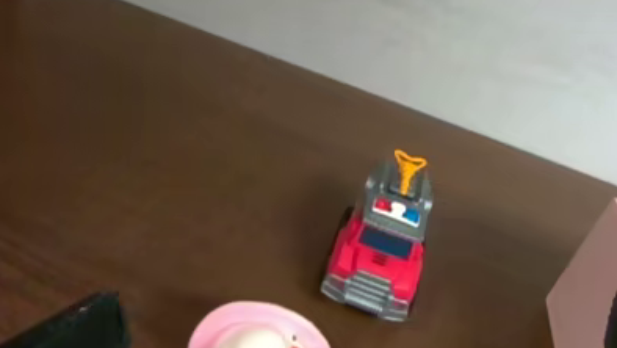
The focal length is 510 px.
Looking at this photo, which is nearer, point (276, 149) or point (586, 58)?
point (276, 149)

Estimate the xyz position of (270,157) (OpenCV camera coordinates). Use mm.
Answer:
(-32, -15, 458)

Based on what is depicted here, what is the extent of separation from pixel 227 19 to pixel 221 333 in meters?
0.482

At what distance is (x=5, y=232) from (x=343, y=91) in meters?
0.388

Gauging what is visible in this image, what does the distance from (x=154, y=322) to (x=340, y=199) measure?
18.4cm

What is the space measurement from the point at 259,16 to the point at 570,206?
426mm

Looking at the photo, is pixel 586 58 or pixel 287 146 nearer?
pixel 287 146

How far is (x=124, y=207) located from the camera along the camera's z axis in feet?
1.195

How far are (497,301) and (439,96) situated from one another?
11.88 inches

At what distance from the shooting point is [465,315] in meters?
0.353

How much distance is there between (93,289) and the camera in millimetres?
304

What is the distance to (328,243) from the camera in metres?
0.381

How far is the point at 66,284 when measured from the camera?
303 millimetres

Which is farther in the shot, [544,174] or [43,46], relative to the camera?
[544,174]

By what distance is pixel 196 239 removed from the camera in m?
0.356

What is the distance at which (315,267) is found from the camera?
14.12 inches

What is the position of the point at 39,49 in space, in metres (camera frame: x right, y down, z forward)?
(-0.256, -0.121, 0.513)

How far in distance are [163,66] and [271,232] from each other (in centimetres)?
26.4

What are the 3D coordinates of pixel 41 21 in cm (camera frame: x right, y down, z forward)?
(-28.1, -16.3, 56.4)

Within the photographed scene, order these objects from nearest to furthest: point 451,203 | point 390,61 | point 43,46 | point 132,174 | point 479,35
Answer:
1. point 132,174
2. point 451,203
3. point 43,46
4. point 479,35
5. point 390,61

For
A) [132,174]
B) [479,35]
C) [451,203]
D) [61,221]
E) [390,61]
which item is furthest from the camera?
[390,61]

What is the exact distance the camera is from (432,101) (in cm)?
61.0

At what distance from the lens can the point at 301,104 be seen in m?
0.557
